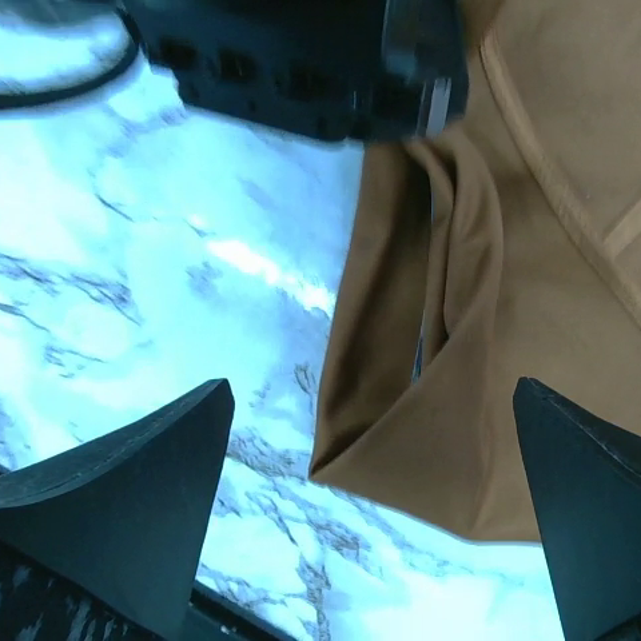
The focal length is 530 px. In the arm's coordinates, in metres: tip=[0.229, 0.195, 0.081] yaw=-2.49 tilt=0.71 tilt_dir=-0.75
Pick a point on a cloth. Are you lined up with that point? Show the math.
Cloth: pixel (616, 250)
Going straight down, the gripper lands at: (400, 343)
Offset right in the picture ≈ 0.083 m
Offset up in the picture ≈ 0.038 m
Picture right, in the arm's axes = (cos(yaw), sin(yaw)) = (cos(-2.49), sin(-2.49)) = (-0.795, -0.606)
Picture up, in the arm's axes = (-sin(yaw), cos(yaw)) = (0.606, -0.795)
Move = offset right × picture right + offset up × picture up = 0.083 × (-0.795, -0.606) + 0.038 × (0.606, -0.795) = (-0.043, -0.081) m
Target = tip + move = (0.229, 0.195) + (-0.043, -0.081) = (0.186, 0.114) m
Distance to move = √((-0.043)² + (-0.081)²) = 0.092 m
Lined up (within 0.02 m)? 0.092 ≥ 0.02, so no
